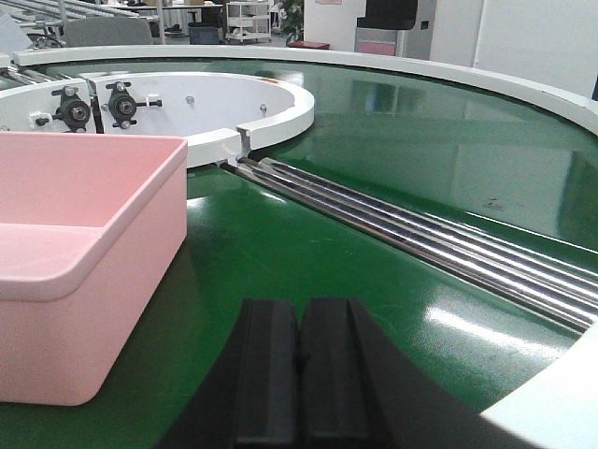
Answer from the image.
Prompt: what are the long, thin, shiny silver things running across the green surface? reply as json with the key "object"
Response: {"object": "metal rails"}

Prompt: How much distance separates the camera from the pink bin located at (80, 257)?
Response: ~25.7 cm

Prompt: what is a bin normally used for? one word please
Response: storage

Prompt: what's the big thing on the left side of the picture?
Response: it's a pink plastic bin.

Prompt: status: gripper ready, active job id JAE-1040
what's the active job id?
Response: it's JAE-1040

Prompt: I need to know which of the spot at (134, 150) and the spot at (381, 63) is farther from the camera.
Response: The spot at (381, 63)

